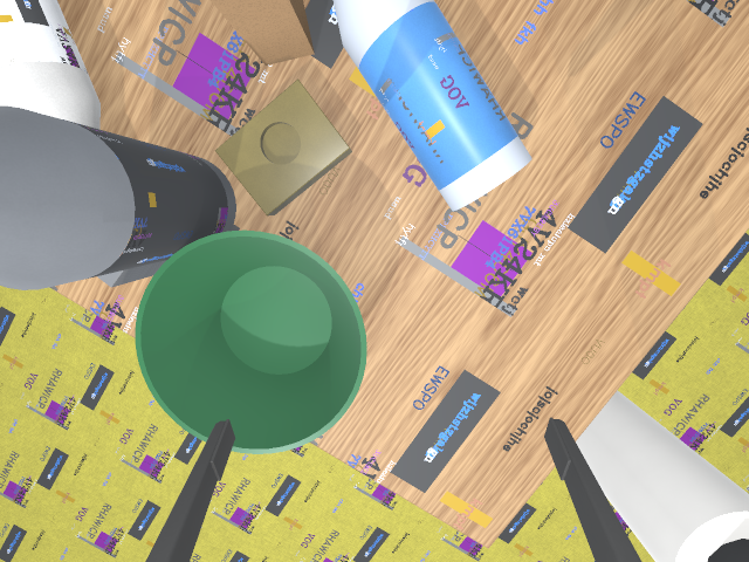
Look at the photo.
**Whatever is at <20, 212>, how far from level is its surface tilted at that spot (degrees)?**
62°

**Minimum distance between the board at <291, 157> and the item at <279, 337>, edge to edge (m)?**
0.023 m

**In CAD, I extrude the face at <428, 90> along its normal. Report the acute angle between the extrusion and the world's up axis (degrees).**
14°

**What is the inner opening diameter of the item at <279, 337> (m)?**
0.124 m

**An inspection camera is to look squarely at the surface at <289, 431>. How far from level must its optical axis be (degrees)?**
22°

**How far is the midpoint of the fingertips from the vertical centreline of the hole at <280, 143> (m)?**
0.124 m

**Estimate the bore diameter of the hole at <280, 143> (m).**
0.025 m

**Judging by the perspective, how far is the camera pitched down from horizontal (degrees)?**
80°

